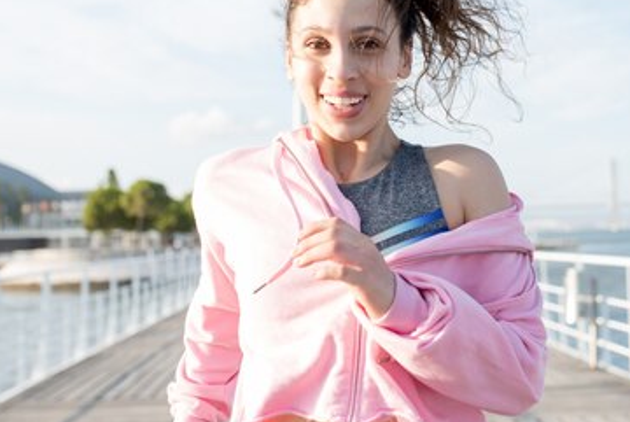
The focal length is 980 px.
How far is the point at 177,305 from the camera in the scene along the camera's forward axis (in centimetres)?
1543

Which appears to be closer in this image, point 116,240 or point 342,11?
point 342,11

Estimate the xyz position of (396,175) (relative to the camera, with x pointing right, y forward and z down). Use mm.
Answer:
(92, 1100, -39)

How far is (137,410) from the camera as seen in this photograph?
5912 mm

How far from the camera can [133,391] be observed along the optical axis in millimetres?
6690

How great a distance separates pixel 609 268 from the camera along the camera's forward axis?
200ft

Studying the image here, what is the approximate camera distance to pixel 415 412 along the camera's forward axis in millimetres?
1022

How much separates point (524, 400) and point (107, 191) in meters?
55.0

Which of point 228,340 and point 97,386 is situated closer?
point 228,340

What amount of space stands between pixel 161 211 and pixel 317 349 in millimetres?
52705

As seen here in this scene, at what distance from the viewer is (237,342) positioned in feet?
4.12

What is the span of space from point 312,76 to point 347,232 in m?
0.29

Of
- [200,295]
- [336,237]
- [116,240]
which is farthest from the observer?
[116,240]

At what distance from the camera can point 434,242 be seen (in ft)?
3.33

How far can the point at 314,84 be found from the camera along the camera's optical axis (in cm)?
112

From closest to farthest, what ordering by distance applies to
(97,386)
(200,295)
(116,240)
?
(200,295) → (97,386) → (116,240)

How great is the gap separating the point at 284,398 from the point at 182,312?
1424cm

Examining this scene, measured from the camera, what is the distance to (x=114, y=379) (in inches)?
290

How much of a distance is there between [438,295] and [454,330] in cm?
4

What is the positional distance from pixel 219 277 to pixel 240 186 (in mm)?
141

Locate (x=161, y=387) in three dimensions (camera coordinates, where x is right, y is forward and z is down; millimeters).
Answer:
(-1046, 6875, 1208)

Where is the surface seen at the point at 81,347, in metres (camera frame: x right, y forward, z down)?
(-2.07, 8.91, 1.20)
